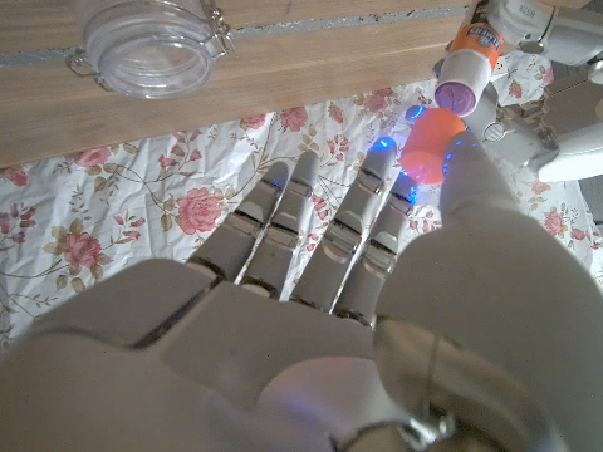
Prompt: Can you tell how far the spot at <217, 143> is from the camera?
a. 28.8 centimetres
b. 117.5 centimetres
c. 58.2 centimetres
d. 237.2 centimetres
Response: c. 58.2 centimetres

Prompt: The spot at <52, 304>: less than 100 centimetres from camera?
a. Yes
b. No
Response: a. Yes

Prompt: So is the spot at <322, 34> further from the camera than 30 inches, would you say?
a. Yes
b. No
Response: b. No

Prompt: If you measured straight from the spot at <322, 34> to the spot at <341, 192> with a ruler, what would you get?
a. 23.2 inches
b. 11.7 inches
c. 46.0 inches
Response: b. 11.7 inches

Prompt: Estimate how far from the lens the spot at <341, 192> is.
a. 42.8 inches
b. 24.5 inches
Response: b. 24.5 inches

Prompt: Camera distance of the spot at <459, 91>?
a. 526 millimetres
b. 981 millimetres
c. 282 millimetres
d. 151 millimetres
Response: d. 151 millimetres

